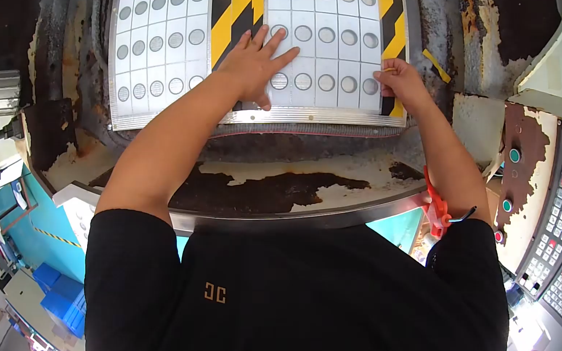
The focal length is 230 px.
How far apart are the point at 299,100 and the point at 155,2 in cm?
38.4

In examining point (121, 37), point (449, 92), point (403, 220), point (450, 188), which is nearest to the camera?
point (450, 188)

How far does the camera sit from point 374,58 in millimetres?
380

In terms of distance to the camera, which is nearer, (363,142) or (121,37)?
(121,37)

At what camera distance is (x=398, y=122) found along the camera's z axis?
1.454 ft

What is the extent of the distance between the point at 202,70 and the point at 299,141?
1.136 feet

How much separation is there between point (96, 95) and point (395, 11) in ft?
2.953

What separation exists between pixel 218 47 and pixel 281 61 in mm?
131

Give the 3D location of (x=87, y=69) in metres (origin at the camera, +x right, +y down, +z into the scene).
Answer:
(-0.664, -0.354, 0.486)

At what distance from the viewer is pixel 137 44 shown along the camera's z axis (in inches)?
13.41

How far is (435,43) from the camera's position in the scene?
1.726 ft

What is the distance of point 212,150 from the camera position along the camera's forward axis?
25.27 inches

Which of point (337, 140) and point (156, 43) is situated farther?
point (337, 140)

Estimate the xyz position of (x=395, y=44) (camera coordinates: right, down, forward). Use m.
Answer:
(0.249, -0.274, 0.373)

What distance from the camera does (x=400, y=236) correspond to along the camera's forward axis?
152.5cm

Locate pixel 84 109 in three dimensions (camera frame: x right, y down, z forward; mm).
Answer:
(-676, -214, 524)

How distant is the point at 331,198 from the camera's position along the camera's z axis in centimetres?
43.9

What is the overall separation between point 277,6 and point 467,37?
0.547 m

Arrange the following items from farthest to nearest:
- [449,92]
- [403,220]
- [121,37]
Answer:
[403,220] → [449,92] → [121,37]

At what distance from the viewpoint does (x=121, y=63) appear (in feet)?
1.153

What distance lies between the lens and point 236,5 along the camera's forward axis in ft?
1.097

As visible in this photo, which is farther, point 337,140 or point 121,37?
point 337,140

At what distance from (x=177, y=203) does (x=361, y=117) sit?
41.3 centimetres
